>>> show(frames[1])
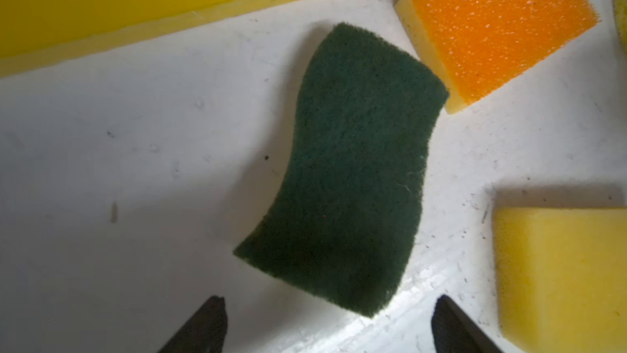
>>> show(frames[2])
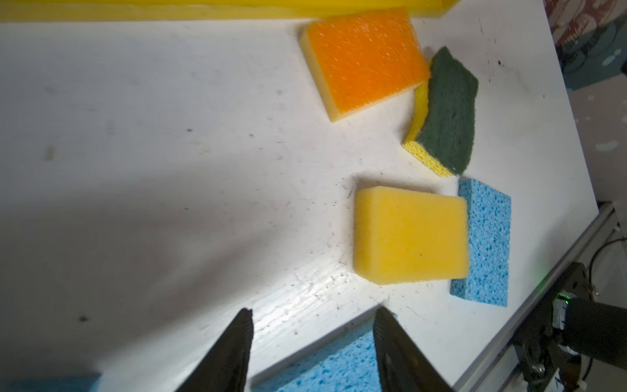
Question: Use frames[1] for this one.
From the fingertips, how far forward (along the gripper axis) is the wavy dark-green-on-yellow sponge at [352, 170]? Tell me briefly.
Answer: 0.043 m.

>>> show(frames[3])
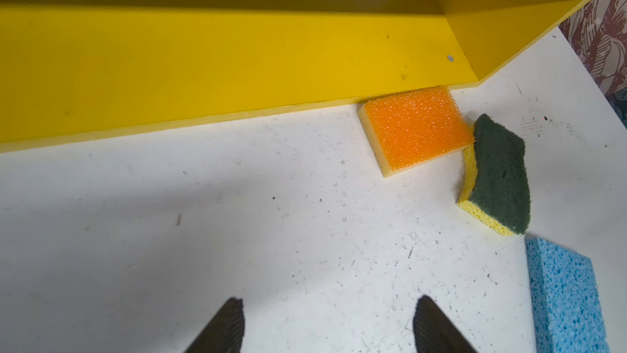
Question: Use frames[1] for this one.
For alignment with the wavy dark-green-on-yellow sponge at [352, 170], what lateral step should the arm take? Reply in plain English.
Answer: 0.011 m to the right to line up with the wavy dark-green-on-yellow sponge at [352, 170].

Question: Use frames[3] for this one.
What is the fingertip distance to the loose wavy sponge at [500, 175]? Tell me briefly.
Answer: Looks like 0.262 m.

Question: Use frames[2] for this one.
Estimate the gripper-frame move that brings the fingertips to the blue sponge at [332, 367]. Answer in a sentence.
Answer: Go 0.014 m to the right, 0.086 m down and 0.024 m forward.

